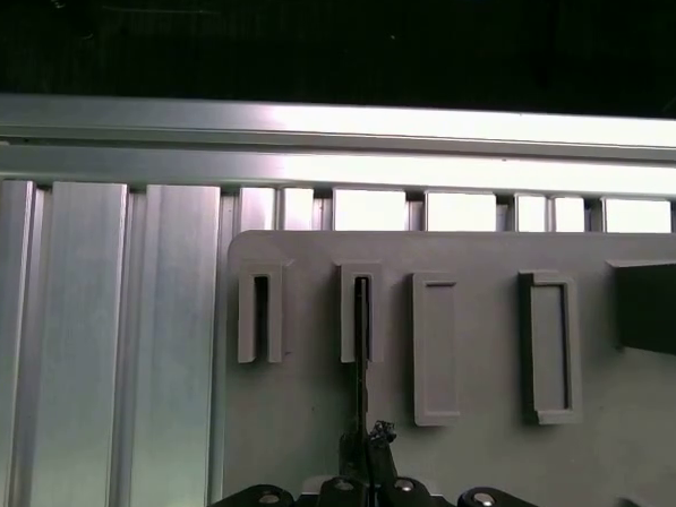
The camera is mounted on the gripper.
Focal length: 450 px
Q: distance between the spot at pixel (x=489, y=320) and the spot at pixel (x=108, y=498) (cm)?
17.1 centimeters

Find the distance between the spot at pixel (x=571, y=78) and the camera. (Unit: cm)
101.2 centimeters

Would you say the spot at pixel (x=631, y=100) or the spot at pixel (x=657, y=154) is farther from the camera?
the spot at pixel (x=631, y=100)

